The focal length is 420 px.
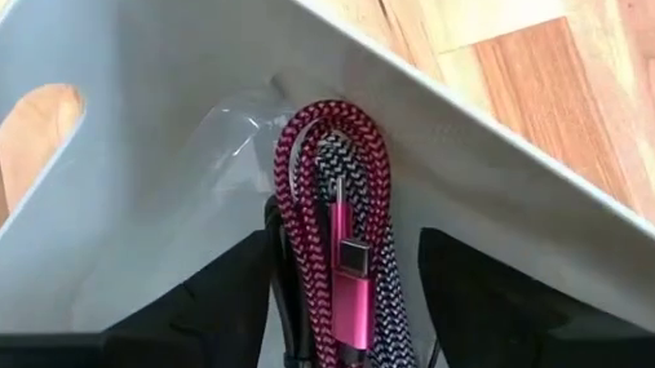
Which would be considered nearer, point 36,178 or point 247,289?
point 247,289

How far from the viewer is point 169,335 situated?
0.055 m

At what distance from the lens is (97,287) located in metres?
0.164

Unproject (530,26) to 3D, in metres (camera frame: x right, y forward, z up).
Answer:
(0.069, 0.143, 0.054)

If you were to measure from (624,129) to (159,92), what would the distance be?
0.166m

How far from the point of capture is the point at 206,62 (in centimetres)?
16.1

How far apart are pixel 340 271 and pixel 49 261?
0.433ft

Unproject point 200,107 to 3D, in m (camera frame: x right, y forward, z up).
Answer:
(-0.050, 0.160, 0.030)

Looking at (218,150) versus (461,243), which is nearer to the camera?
(461,243)

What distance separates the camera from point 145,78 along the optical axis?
16.5cm

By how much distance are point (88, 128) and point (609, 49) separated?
19.5 cm

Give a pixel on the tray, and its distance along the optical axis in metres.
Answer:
(147, 133), 0.163 metres

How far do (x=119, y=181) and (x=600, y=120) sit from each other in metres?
0.176

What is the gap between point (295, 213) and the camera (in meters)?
0.111

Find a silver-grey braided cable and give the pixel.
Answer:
[399, 341]

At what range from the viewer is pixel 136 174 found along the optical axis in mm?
163

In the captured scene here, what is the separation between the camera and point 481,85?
0.476ft

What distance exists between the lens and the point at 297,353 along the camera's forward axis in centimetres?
12.0

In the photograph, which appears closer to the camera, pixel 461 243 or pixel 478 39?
pixel 461 243

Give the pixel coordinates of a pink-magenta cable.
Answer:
[341, 251]
